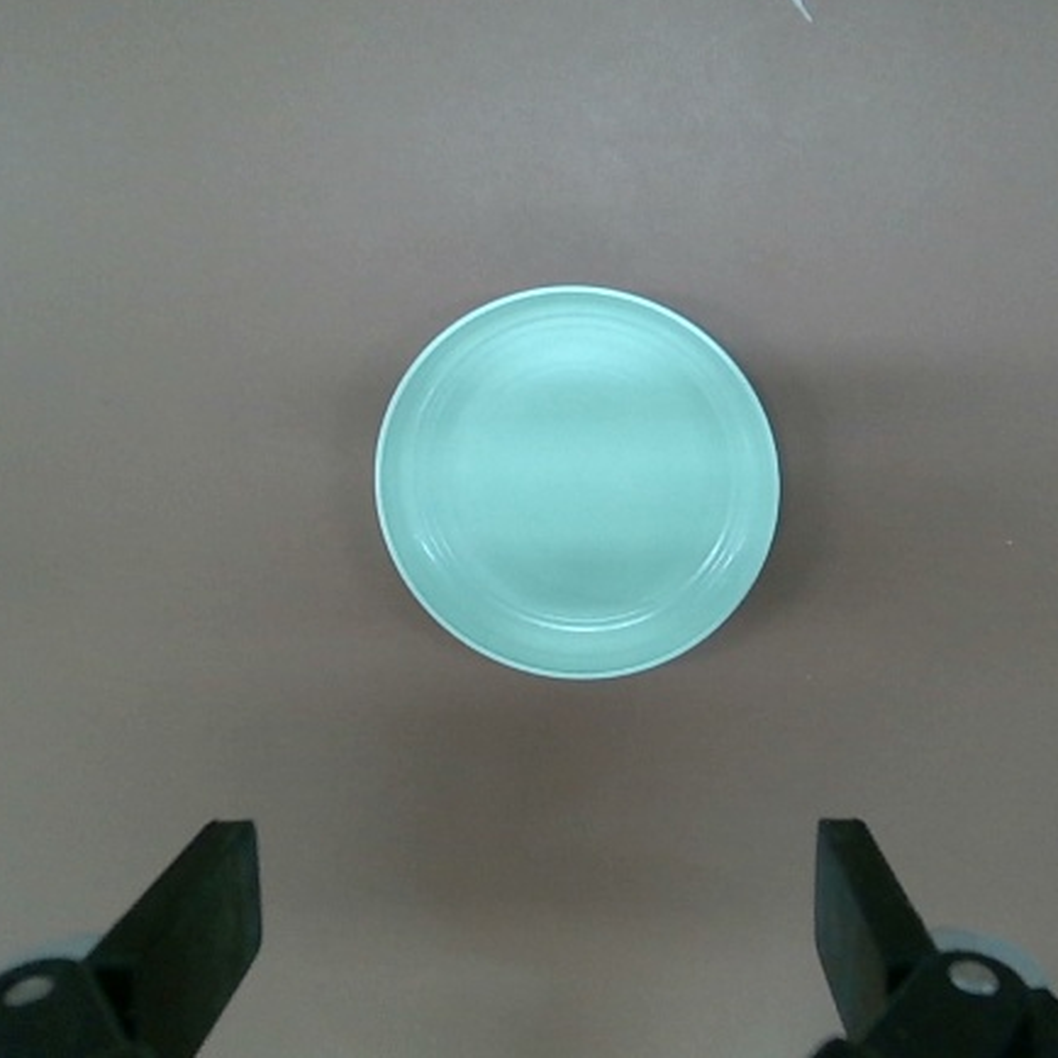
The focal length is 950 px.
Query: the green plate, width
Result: 19.7 centimeters.
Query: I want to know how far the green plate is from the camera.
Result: 48.2 centimeters.
